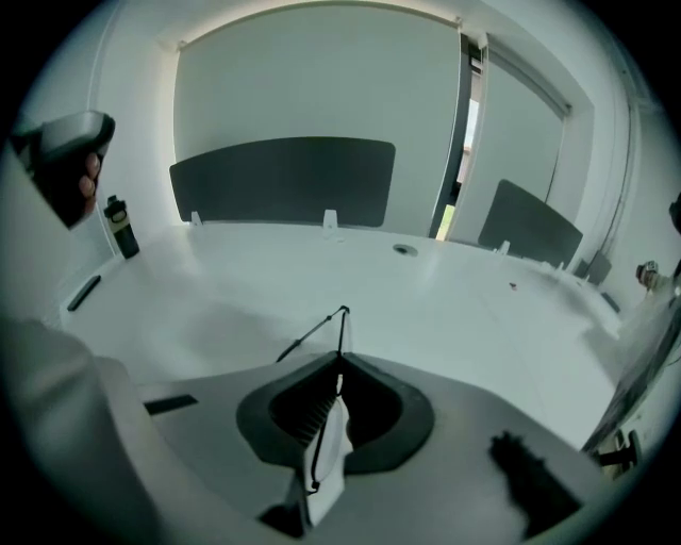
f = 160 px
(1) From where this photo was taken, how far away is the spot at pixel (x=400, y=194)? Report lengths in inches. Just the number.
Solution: 22.8
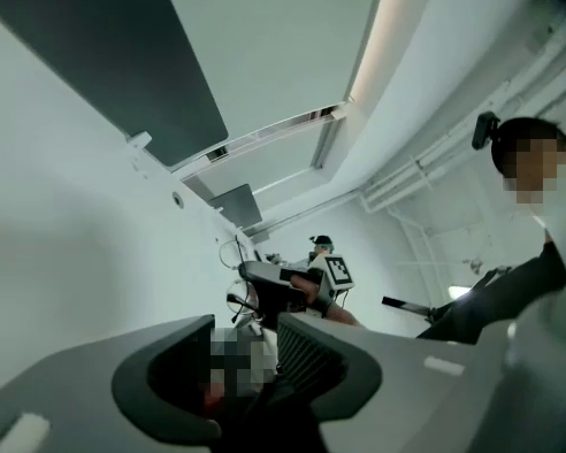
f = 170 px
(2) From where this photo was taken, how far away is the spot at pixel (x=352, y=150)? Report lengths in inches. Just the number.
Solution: 47.4
